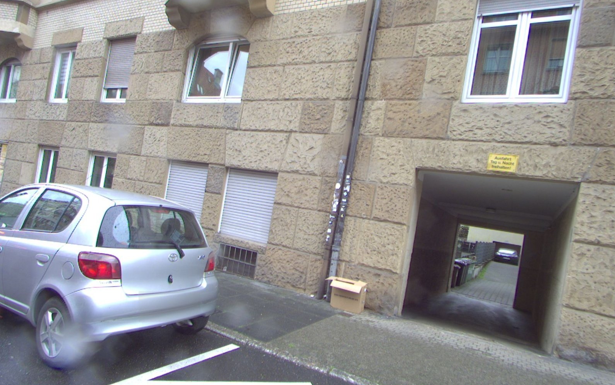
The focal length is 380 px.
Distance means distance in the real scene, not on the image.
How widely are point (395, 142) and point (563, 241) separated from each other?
10.8 ft

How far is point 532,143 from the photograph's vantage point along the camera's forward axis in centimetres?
552

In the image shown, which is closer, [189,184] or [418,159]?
[418,159]

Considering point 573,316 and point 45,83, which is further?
point 45,83

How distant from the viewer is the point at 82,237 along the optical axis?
316 cm

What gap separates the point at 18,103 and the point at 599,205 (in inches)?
651

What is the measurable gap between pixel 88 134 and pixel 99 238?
9225 millimetres

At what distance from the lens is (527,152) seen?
18.1ft

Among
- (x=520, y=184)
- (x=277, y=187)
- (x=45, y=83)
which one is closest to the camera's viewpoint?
(x=520, y=184)

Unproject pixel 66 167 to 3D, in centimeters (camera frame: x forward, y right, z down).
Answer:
(1133, -723, -71)

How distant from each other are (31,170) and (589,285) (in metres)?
14.9

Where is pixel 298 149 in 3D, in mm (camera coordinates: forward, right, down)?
(7383, -181, -784)

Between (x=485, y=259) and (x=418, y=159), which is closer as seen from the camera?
(x=418, y=159)

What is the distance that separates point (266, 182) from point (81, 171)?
21.5 feet

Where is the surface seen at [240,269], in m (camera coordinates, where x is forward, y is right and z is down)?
(7.97, -1.42, 1.57)

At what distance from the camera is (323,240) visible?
6889 millimetres

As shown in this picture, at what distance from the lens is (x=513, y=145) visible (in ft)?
18.4

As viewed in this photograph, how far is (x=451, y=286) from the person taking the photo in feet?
49.8

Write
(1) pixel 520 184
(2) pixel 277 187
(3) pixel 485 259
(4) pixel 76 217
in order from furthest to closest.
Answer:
1. (3) pixel 485 259
2. (2) pixel 277 187
3. (1) pixel 520 184
4. (4) pixel 76 217

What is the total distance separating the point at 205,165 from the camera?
28.6 feet

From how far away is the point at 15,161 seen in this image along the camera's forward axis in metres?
13.0

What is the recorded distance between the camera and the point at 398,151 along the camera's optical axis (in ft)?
21.1

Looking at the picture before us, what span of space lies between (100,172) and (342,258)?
28.2ft
